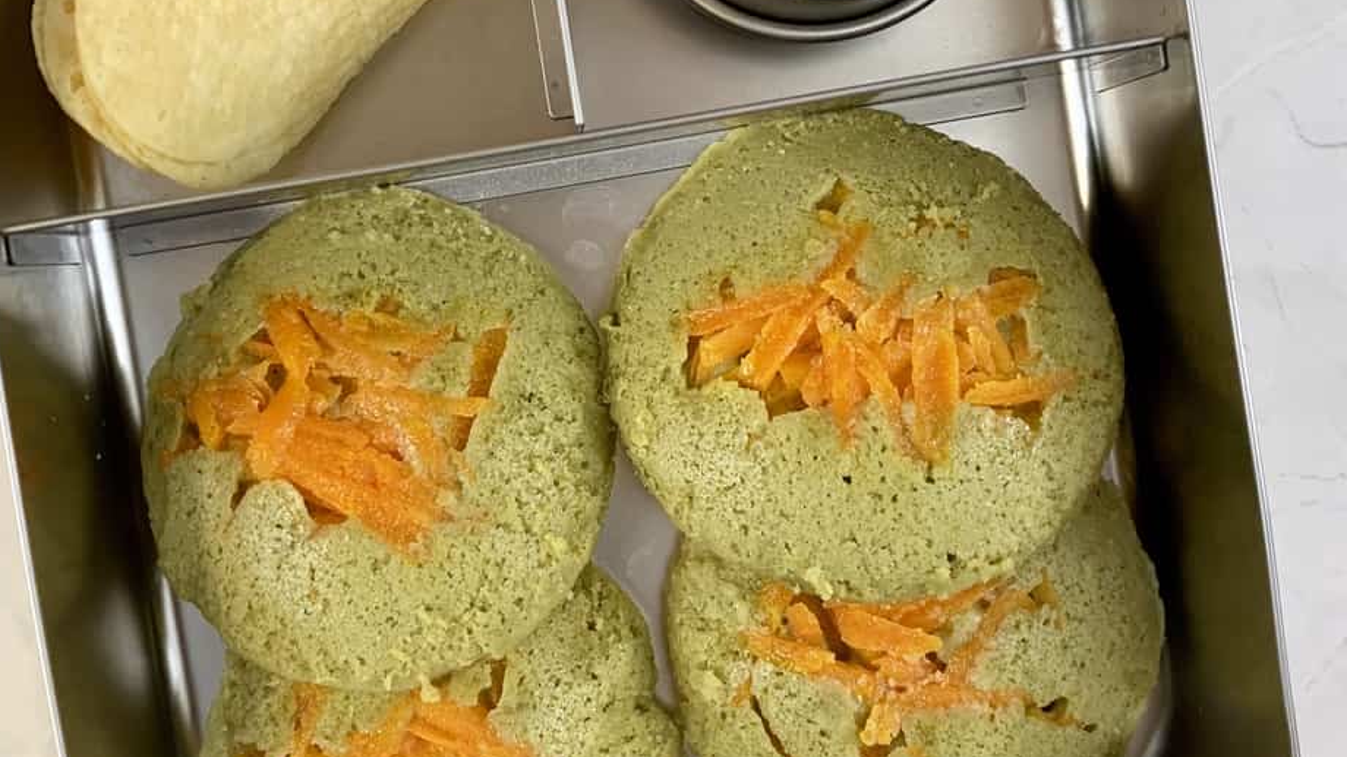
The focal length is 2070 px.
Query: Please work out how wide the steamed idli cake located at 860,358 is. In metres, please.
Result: It measures about 0.068 metres.
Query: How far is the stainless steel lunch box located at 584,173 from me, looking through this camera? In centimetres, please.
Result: About 29.4 centimetres from the camera.
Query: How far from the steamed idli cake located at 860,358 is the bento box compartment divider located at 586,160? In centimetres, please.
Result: Looks like 5.3 centimetres.
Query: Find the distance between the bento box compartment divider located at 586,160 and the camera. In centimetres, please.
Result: Maybe 29.2 centimetres.
